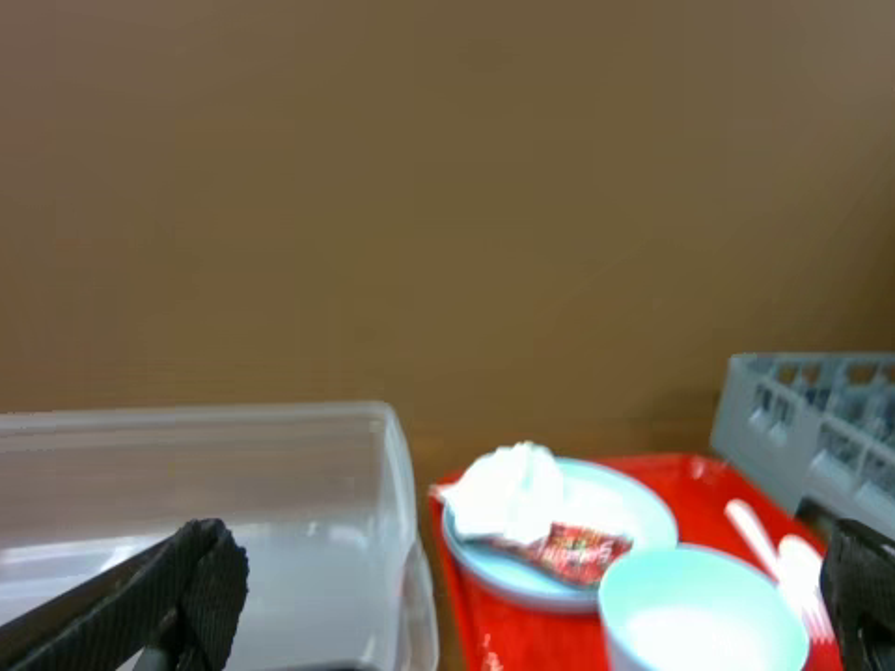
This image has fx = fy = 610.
I'm trying to aim at the white plastic fork @ (791, 561) — tell me the sideways and up/down shift. (in cm) Number only. Count right and down as positive.
Answer:
+20.0, +29.0
What is the forward (approach-axis) distance from the jaw tips to the red serving tray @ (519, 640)? (in cm) Number only.
Answer:
18.9
Given the gripper's current pointing direction, how far ahead of the fingertips is the white plastic fork @ (791, 561)? (in cm) Number only.
Answer:
27.3
Along the gripper's pointing direction, would the small red snack wrapper lie beyond a 50 centimetres advance?
Answer:
no
Exercise: find the lateral displacement from the fingertips to the small red snack wrapper. (in cm) Number only. Count right as positive.
Answer:
+3.1
